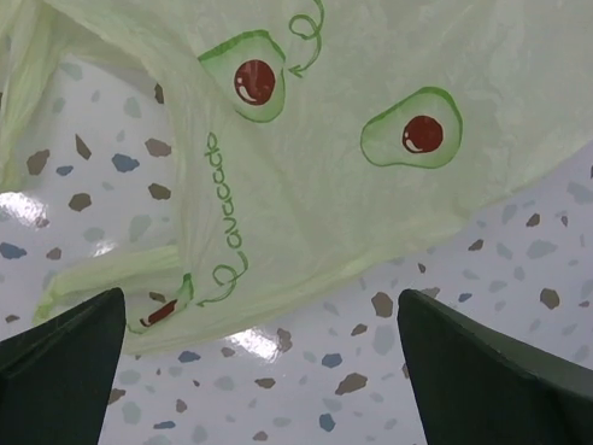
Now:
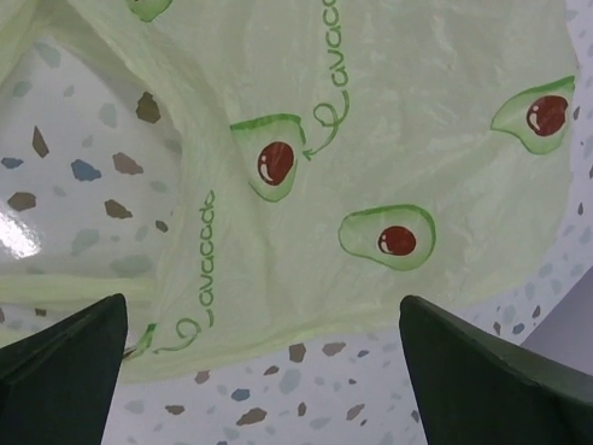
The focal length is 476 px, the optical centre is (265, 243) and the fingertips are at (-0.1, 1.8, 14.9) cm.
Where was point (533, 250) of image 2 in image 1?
out of view
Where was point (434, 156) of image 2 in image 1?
[431, 26]
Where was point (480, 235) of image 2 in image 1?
[509, 91]
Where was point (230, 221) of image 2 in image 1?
[237, 157]
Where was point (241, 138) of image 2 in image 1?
[211, 67]
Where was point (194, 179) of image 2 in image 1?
[188, 124]
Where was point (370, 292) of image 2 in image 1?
[414, 202]
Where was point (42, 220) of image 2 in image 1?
[100, 214]
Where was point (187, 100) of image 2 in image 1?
[165, 54]
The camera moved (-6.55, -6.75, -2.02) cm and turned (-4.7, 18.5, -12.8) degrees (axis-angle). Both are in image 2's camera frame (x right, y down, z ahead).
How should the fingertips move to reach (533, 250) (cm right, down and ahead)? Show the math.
In image 1: out of view, so can't triangulate
Depth by eye ≈ 28.7 cm
Right of the camera ≈ 16.4 cm
Down from the camera ≈ 0.4 cm
From the fingertips = (right, down, depth) − fingertips = (16.4, 0.4, 28.7) − (-0.1, 1.8, 14.9) = (16.5, -1.4, 13.8) cm
Between the fingers? no
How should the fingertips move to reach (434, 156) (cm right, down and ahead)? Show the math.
In image 1: (431, 26)
Lens distortion: small
Without the rotation = (431, 26) rotated by (4.7, -18.5, 12.8) degrees = (321, 20)
Parallax in y = 20 − 156 = -136 px
Pixels from centre = 20 − 243 = -223 px
Depth = (focal length × move down − pixels from centre × move ahead) ÷ parallax = (476 × (-6.75) − (-223) × (-2.02)) ÷ (-136) = (-3213 − 450.46) ÷ (-136) = -3663.46 ÷ (-136) = 26.9 cm
Right of the camera = (x − centre x) × depth ÷ focal length = (434 − 265) × 26.9 ÷ 476 = 9.6 cm
Down from the camera = (y − centre y) × depth ÷ focal length = (156 − 243) × 26.9 ÷ 476 = -4.9 cm
From the fingertips = (right, down, depth) − fingertips = (9.6, -4.9, 26.9) − (-0.1, 1.8, 14.9) = (9.7, -6.7, 12.0) cm
Between the fingers? no
